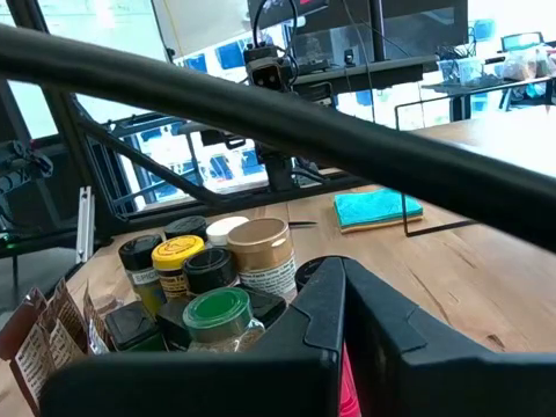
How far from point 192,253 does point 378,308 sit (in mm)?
301

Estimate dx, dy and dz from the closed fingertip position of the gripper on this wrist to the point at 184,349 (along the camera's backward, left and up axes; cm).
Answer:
(-17.8, 8.8, -8.7)

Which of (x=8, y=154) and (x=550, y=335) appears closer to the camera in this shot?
(x=550, y=335)

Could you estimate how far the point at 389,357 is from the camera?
0.199ft

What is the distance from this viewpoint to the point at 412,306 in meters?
0.072

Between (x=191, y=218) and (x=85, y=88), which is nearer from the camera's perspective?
(x=85, y=88)

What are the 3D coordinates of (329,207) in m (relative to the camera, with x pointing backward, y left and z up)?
(-0.667, -0.093, 0.001)

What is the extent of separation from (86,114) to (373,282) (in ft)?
2.498

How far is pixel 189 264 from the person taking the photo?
0.341 metres

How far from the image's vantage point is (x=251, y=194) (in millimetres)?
799

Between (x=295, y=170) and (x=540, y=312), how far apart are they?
540mm

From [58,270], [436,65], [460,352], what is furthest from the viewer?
[436,65]

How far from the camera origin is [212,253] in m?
0.351

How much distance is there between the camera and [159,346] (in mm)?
295

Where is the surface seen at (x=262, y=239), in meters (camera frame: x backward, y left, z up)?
(-0.343, 0.013, -0.028)

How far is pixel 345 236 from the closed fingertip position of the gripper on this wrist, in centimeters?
45.0

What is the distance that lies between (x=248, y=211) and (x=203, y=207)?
103 millimetres

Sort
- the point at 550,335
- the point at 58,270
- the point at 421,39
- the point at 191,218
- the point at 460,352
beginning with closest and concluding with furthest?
1. the point at 460,352
2. the point at 550,335
3. the point at 191,218
4. the point at 58,270
5. the point at 421,39

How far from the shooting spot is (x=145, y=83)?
0.055 metres

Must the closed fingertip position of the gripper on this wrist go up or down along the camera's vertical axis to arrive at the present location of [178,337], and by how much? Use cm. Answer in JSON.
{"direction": "down", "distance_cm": 7.8}

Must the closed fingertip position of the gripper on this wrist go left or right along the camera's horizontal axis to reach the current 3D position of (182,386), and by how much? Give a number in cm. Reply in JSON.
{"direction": "left", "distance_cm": 2.8}

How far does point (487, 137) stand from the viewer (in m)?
0.899

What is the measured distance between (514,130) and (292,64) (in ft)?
2.141

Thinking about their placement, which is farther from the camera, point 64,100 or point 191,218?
point 64,100

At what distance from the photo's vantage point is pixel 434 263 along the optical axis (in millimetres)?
435

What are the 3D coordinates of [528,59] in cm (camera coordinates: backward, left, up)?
(-197.3, -139.4, 82.9)

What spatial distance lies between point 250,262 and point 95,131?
0.525 m
